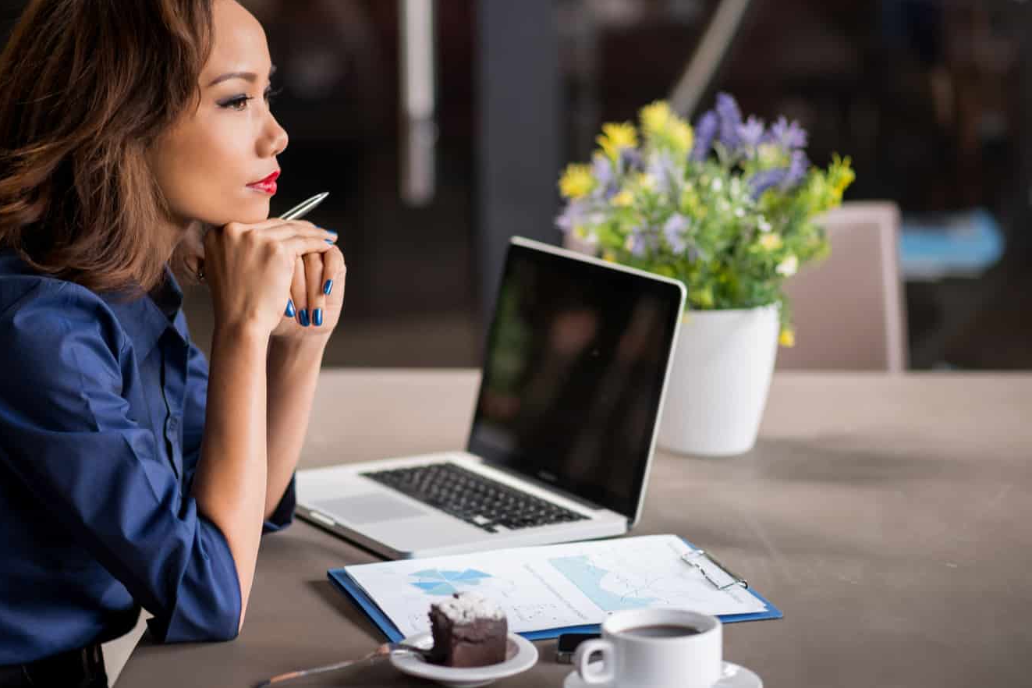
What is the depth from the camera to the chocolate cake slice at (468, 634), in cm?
238.7
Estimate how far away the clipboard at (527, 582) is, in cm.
255.1
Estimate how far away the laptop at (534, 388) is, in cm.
281.5
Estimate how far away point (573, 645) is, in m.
2.432
